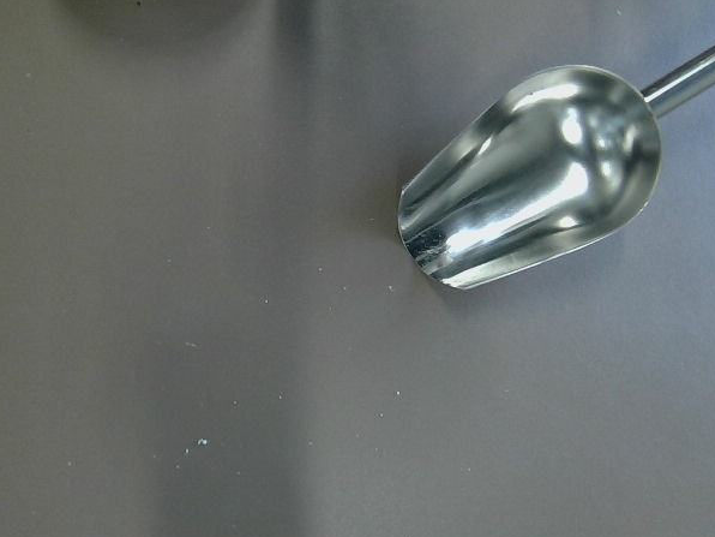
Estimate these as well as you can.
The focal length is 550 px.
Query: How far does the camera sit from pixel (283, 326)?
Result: 33.2 cm
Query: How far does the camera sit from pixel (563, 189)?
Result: 31.3 cm
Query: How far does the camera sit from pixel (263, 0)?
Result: 34.3 cm
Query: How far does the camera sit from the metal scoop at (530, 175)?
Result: 31.3 cm
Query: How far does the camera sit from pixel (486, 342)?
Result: 33.4 cm
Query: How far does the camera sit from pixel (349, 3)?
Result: 34.4 cm
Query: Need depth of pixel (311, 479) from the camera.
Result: 32.8 cm
